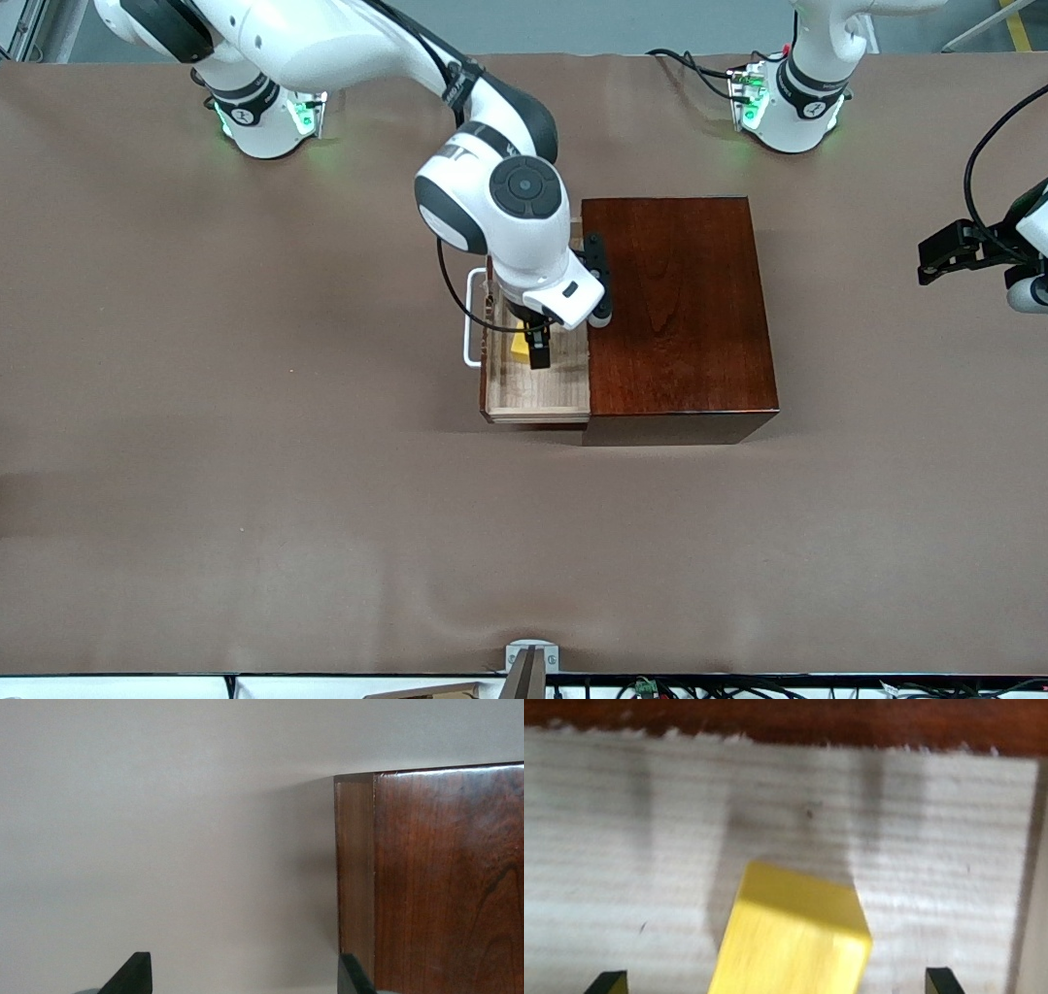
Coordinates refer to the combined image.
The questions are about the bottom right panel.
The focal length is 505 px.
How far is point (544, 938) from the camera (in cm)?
22.1
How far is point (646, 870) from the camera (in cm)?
21.8
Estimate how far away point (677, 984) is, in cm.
22.5
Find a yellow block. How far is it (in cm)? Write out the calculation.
Position in the image: (788, 955)
Edge pixels: (722, 944), (859, 983)
Apparent size = √((859 − 722)² + (983 − 944)²) = 142 px
True size ≈ 4.9 cm
Depth = focal length × true size / apparent size = 505 × 4.9 / 142 = 17.4 cm
